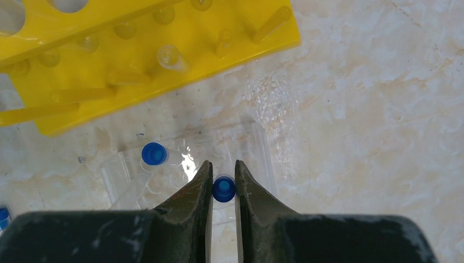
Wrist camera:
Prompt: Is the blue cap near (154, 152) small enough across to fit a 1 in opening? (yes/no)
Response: Yes

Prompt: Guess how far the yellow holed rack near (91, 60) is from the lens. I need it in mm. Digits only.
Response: 185

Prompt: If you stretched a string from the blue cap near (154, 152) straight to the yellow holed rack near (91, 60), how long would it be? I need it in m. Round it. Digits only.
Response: 0.11

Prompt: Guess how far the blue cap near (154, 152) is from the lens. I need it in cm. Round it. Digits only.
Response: 13

